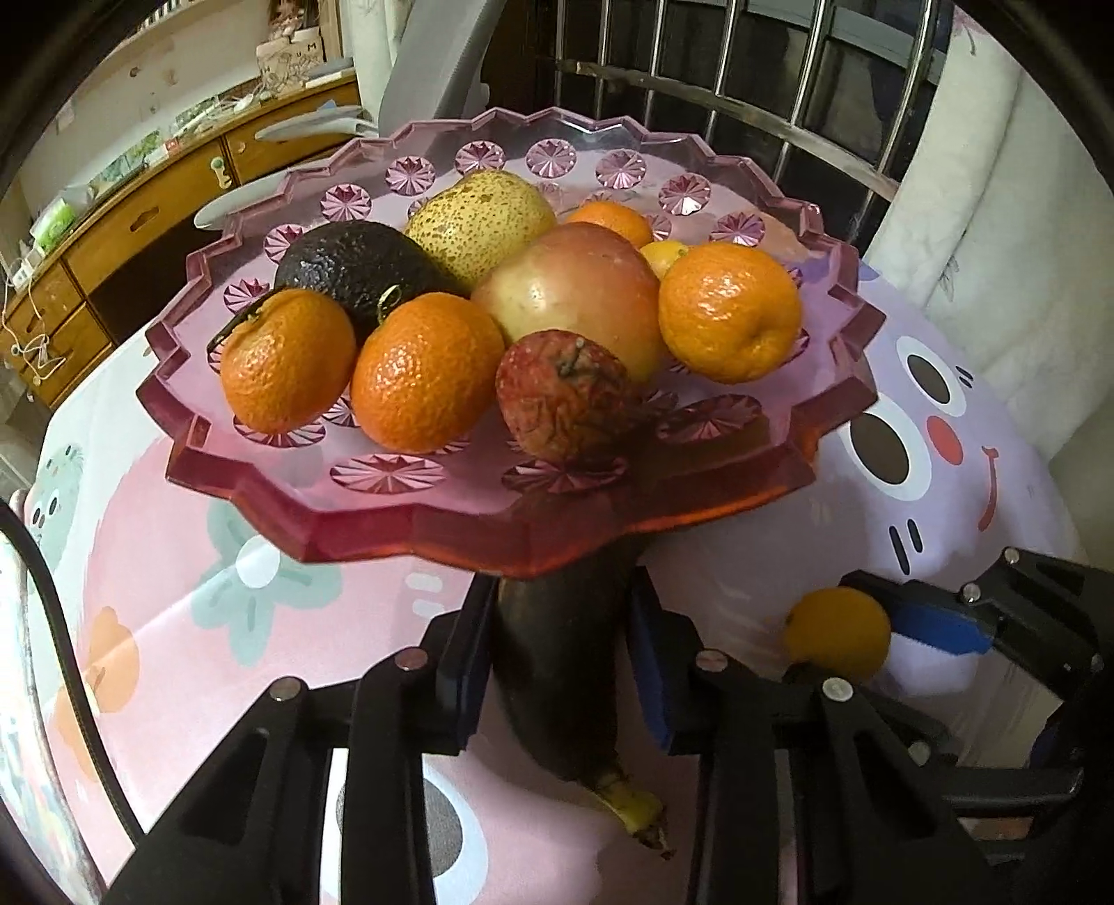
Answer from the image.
distance the blackened banana at column 558, row 697 to the avocado at column 356, row 269 ... 13.3 centimeters
the wrinkled red fruit measured width ... 3.0 centimeters
depth to the avocado ... 11.1 centimeters
depth reading for the apple ... 10.8 centimeters
closer to camera (the pear vs the blackened banana) ... the blackened banana
